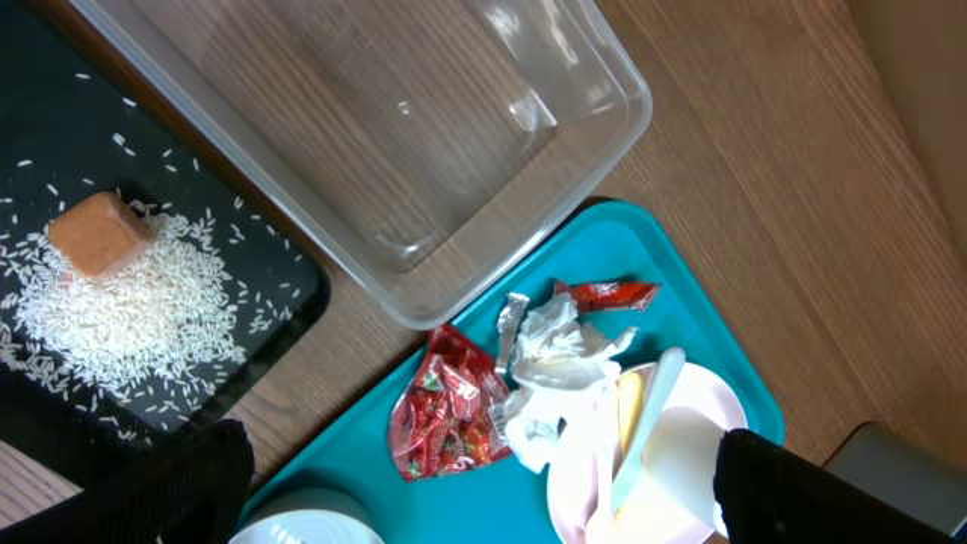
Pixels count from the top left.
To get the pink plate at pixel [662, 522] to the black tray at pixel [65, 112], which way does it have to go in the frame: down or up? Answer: Up
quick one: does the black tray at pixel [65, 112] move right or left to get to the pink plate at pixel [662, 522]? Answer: Right
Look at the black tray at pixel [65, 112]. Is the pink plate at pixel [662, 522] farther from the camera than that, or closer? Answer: Farther
